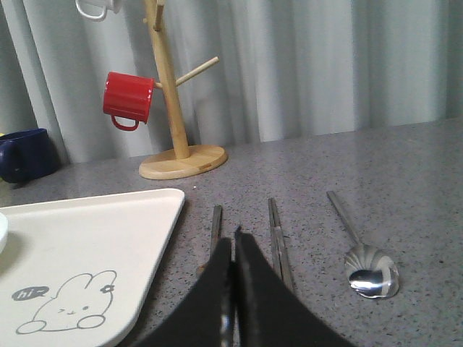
Q1. Camera distance of the tray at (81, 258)?
A1. About 355 mm.

Q2. If you want to line up with the tray, is it a left or a right move?
A2. Left.

